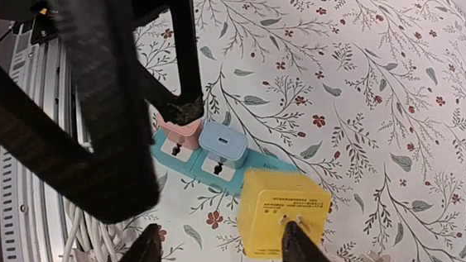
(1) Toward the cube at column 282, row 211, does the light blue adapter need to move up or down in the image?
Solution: down
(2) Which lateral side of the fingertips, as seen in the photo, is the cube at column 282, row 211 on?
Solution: right
